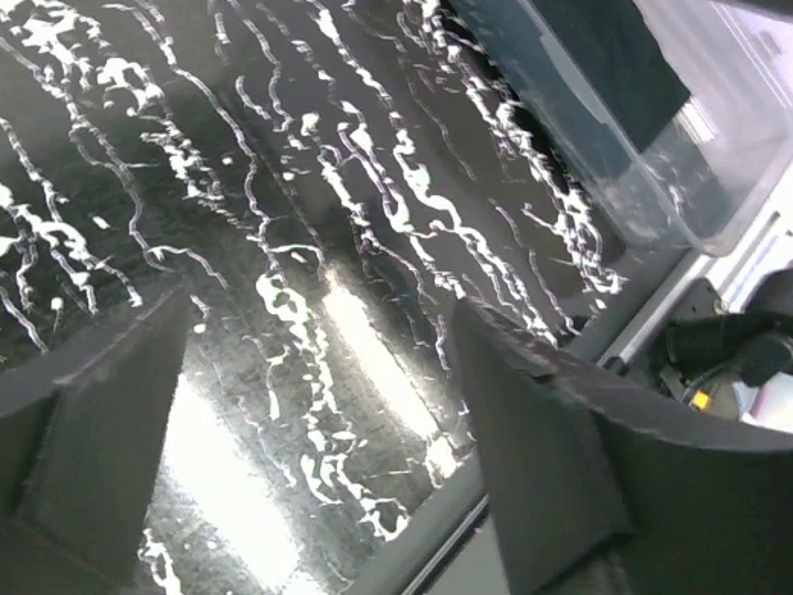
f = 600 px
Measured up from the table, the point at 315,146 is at 0.0 centimeters.
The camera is 39.6 centimeters above the table.
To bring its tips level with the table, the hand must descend 26.1 centimeters.
